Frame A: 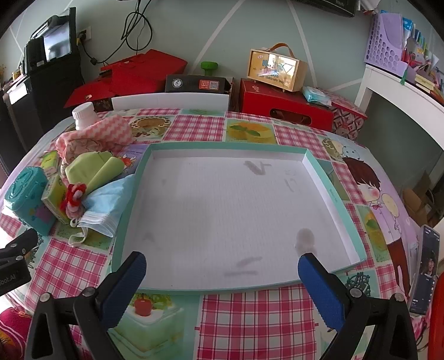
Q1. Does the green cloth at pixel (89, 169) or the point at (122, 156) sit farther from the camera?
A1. The point at (122, 156)

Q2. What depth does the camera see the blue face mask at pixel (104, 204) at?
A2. 166 mm

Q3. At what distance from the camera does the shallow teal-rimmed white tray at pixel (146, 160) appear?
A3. 266 mm

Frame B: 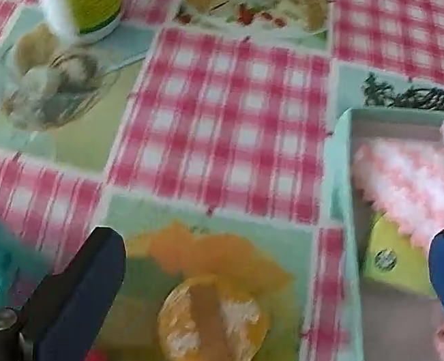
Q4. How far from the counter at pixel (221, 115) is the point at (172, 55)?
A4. 56 mm

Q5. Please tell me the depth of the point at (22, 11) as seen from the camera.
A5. 273 mm

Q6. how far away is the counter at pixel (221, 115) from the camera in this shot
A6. 250 mm

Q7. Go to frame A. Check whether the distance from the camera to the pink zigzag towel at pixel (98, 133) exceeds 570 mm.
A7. No

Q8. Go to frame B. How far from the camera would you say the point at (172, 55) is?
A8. 267 mm

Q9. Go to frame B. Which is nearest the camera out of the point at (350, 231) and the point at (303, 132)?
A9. The point at (350, 231)

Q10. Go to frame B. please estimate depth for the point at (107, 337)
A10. 198 mm

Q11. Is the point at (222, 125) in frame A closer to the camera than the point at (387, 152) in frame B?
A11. No

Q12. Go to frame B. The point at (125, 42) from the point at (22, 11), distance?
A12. 92 mm

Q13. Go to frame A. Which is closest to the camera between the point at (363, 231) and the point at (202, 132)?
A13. The point at (363, 231)

